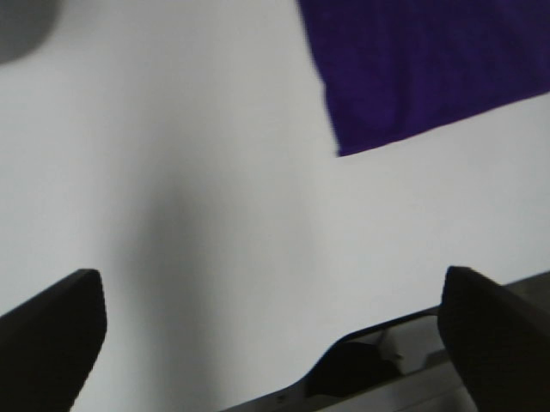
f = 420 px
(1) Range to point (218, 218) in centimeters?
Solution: 33.0
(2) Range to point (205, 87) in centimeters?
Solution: 34.0
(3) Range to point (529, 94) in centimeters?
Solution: 40.0
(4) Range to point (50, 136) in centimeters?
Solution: 31.2
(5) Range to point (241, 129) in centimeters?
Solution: 34.2
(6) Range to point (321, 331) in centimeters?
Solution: 33.7
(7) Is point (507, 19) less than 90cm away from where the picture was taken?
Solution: Yes.
